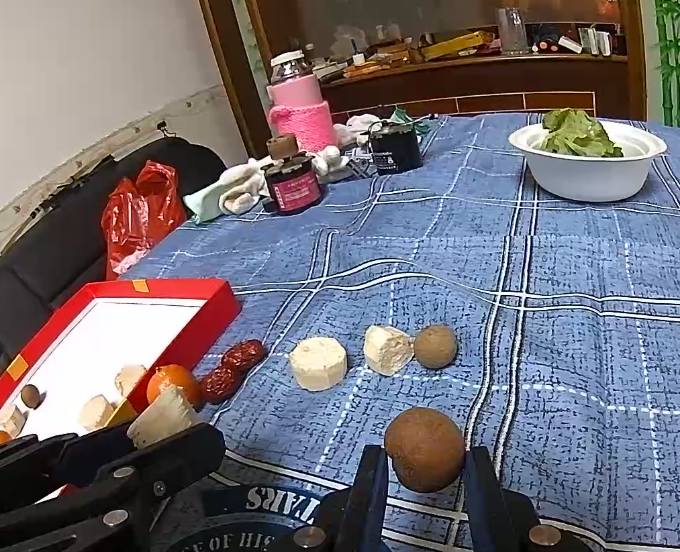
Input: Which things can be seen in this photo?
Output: There is a cloth-covered table with a bowl of leafy greens, jars, a pink flask, a shallow box, a plastic bag, wrinkled dates, an orange fruit, pale chunks, round brown objects and black gripper parts.
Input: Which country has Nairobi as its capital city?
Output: Nairobi is the capital city of Kenya.
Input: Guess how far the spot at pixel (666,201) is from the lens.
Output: 29 centimetres
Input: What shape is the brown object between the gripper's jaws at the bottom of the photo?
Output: Round, like a ball
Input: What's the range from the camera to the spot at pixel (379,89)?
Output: 123 centimetres
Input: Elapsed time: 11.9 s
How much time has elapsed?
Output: The elapsed time is 11.9 seconds.
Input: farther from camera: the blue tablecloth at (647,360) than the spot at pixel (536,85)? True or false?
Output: false
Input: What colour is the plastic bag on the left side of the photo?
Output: Red
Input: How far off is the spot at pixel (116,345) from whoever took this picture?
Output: 34 centimetres
